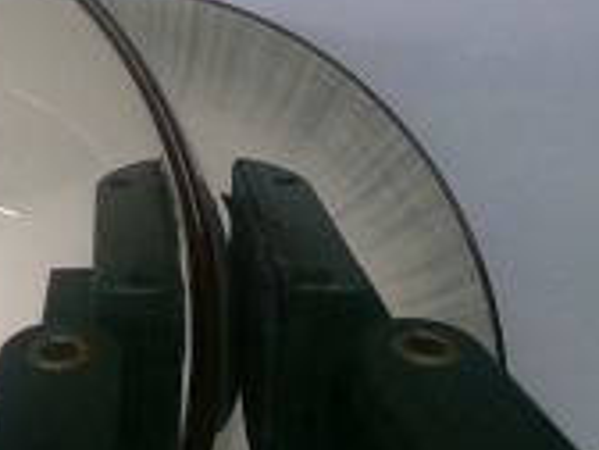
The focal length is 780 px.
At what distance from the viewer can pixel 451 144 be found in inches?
8.20

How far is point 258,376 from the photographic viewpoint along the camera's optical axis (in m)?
0.08

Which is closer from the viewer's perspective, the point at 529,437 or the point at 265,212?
the point at 529,437

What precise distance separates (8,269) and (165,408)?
0.07 m

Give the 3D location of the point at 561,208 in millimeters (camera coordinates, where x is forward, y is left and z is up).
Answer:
(206, -62, 4)

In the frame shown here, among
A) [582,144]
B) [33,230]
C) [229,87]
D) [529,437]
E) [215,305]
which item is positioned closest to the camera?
[529,437]

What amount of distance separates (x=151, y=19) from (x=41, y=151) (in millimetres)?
71

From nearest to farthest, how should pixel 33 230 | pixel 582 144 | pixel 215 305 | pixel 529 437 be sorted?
pixel 529 437 < pixel 215 305 < pixel 33 230 < pixel 582 144

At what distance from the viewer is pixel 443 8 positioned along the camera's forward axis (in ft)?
0.71

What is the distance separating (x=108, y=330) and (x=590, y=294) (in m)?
0.16

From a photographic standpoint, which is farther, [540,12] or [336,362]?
[540,12]

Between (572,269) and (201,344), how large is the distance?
0.14 meters

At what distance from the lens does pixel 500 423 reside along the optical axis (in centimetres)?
6.3

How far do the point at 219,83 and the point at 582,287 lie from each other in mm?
98

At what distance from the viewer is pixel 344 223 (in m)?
0.18

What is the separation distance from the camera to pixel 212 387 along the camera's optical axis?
79 millimetres

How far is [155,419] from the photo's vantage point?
7.1 cm

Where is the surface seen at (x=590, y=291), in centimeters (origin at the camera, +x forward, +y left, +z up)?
(20.1, -6.6, -1.5)

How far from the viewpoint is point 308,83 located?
178 mm

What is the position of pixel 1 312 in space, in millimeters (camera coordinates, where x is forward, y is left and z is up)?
(128, 51, -15)

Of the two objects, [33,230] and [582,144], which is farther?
[582,144]

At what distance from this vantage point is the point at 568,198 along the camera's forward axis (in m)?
0.21

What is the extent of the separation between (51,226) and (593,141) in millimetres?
142
